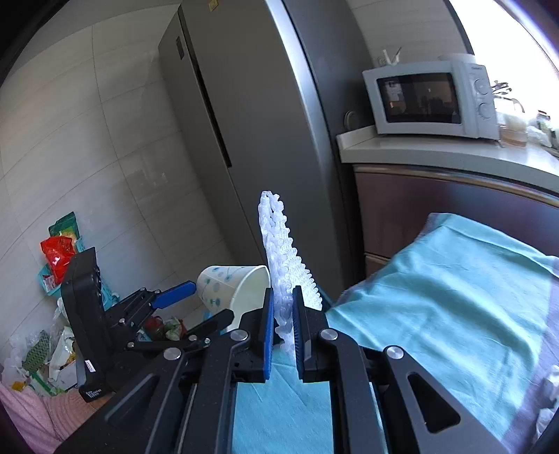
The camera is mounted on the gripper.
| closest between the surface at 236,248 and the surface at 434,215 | The surface at 434,215. |
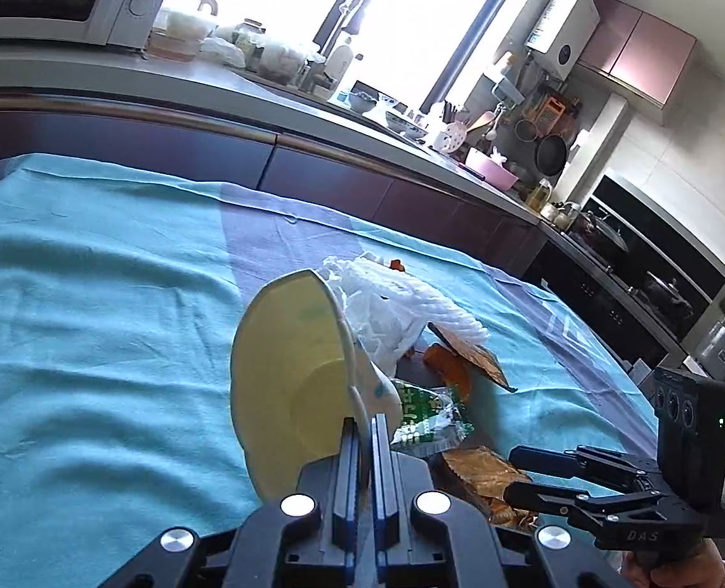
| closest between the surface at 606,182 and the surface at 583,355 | The surface at 583,355. |
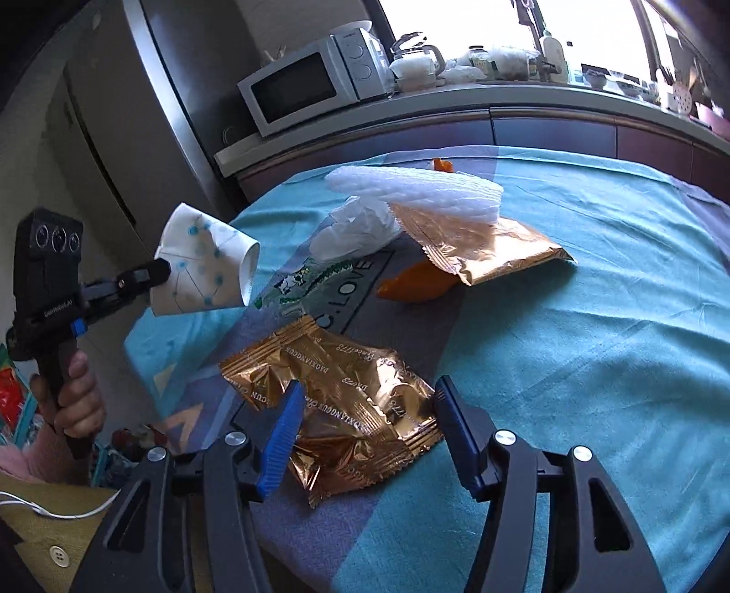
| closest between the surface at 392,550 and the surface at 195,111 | The surface at 392,550. |
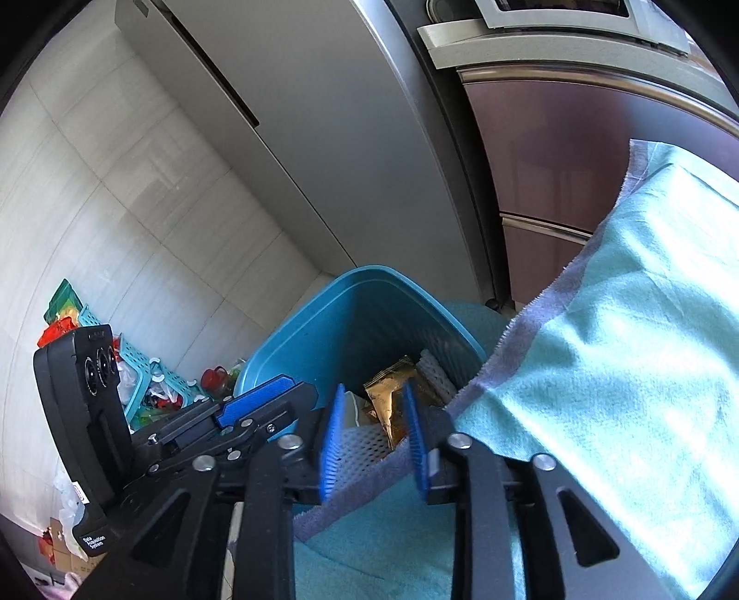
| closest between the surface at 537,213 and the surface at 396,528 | The surface at 396,528. |
